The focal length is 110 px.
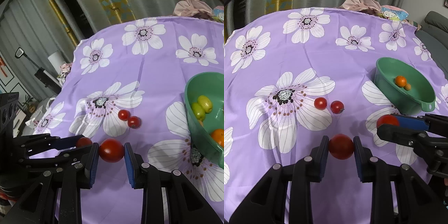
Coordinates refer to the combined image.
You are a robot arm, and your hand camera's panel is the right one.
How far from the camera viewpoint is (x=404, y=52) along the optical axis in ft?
1.817

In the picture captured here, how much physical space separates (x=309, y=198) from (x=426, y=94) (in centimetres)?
38.9

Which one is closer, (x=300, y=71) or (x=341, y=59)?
(x=300, y=71)

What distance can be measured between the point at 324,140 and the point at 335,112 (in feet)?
0.394

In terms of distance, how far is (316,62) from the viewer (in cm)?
34.7

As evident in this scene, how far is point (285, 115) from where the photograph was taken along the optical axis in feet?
0.693

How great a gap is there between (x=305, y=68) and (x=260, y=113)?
205 millimetres

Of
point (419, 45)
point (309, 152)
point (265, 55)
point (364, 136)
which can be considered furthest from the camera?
point (419, 45)

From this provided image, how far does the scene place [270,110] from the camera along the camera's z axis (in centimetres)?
19.8

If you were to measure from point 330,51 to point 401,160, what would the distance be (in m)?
0.467

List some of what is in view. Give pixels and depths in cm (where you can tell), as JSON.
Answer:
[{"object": "red tomato", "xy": [341, 150], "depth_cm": 10.4}, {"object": "grey sofa", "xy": [445, 37]}, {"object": "green bowl", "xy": [426, 106], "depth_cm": 17.2}, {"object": "purple flowered cloth", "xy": [324, 56], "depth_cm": 37.3}]

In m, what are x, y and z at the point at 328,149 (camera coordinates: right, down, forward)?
(-0.008, 0.040, 0.107)

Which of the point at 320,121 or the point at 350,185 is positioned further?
the point at 320,121

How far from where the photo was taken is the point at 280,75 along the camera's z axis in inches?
11.57

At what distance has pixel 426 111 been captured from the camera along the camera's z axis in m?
0.172

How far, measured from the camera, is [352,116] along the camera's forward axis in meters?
0.230

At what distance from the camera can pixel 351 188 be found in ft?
0.470

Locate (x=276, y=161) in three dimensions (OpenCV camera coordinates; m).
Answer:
(-0.105, 0.085, 0.148)
